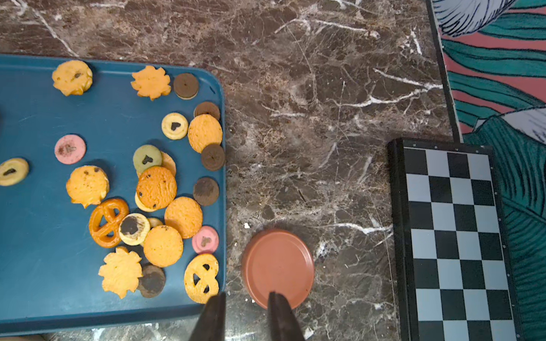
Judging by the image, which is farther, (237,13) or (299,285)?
(237,13)

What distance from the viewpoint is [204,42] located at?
333 millimetres

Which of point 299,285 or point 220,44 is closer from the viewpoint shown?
point 299,285

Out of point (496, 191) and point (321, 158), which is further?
point (496, 191)

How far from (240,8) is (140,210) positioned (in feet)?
0.960

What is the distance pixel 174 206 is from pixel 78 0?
0.926 ft

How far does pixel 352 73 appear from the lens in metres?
0.387

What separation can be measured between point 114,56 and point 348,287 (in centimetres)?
39.6

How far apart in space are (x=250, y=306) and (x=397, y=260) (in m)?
0.193

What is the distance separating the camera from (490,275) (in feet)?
1.140

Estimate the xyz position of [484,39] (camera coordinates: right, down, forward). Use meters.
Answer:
(0.333, -0.196, 0.439)

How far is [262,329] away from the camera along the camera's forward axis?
0.291 metres

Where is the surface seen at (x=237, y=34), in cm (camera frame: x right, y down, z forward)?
(-5.1, -17.9, 34.8)

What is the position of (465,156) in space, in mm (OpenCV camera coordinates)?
(256, -18, 373)

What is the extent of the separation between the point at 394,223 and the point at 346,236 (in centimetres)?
6.8

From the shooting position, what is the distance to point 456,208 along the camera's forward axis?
352 mm

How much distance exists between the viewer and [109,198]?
0.872ft

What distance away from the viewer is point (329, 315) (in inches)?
12.39

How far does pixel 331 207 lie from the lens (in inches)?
13.35

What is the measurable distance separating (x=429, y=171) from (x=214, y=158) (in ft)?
0.902

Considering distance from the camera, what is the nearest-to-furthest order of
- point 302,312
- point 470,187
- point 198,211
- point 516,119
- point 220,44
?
point 198,211
point 302,312
point 220,44
point 470,187
point 516,119

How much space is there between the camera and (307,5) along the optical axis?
1.277 ft

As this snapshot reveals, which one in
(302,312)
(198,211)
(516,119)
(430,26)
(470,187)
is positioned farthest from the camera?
(430,26)
